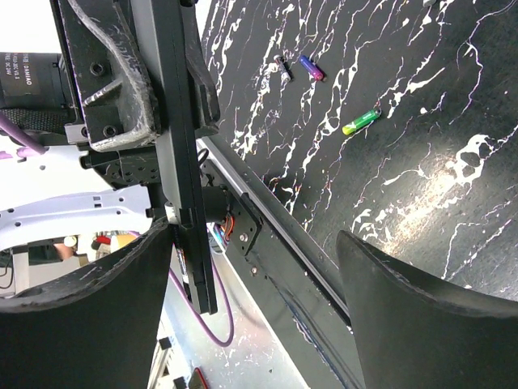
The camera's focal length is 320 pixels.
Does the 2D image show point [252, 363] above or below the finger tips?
below
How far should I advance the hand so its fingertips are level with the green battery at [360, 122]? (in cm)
19.8 cm
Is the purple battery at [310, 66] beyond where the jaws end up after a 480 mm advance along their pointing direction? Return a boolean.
false
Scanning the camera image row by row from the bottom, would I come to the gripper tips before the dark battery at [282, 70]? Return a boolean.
true
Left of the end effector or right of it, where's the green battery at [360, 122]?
right
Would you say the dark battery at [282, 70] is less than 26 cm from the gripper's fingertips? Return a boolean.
false
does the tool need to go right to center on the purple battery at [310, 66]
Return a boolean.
true
